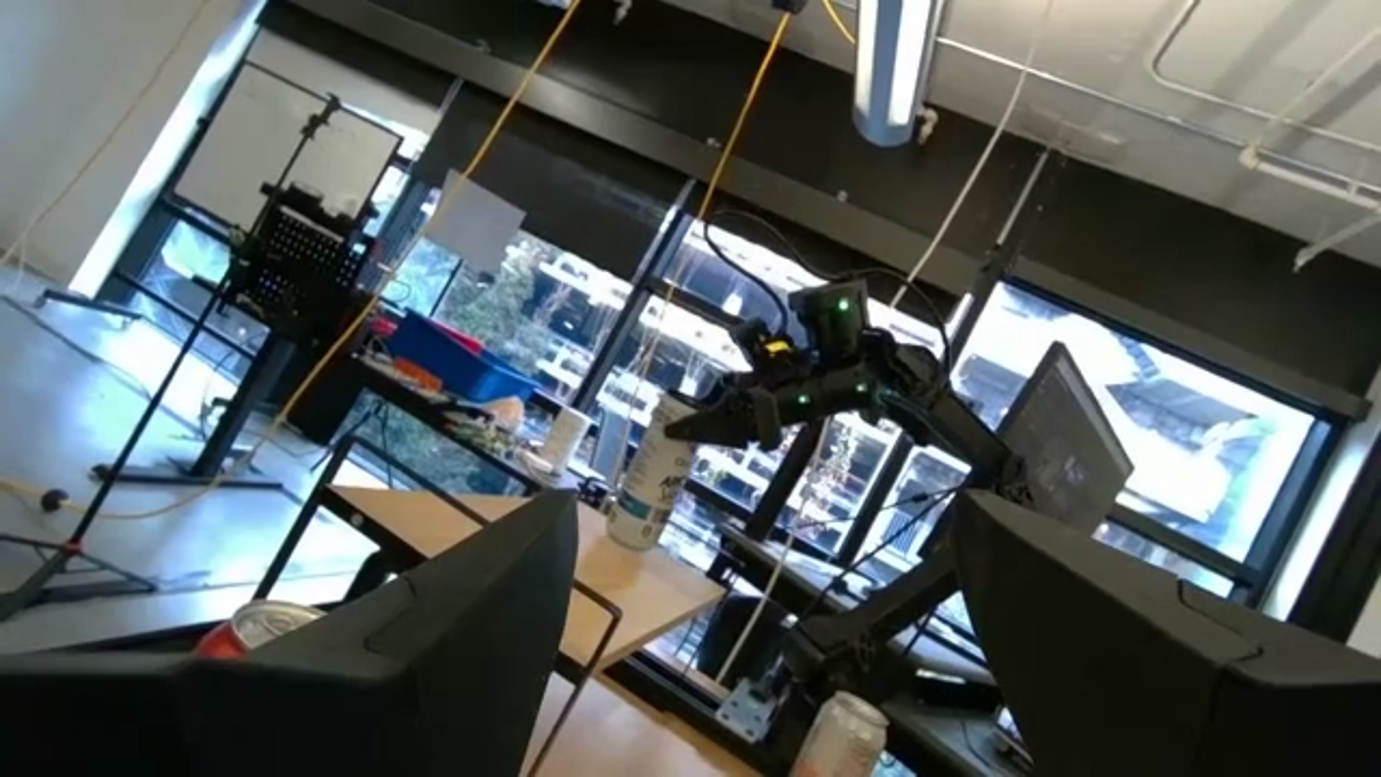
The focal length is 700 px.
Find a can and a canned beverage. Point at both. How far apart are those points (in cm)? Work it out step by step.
Can: pixel (659, 471), depth ~ 68.4 cm
Canned beverage: pixel (846, 741), depth ~ 64.1 cm
Gap across the image ~ 30.1 cm
Depth gap = 68.4 - 64.1 = 4.3 cm
Total distance = sqrt(gap across the image**2 + depth gap**2) = sqrt(30.1**2 + 4.3**2) = 30.4 cm
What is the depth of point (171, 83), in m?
3.697
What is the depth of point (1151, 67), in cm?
257.5
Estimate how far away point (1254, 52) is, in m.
2.357
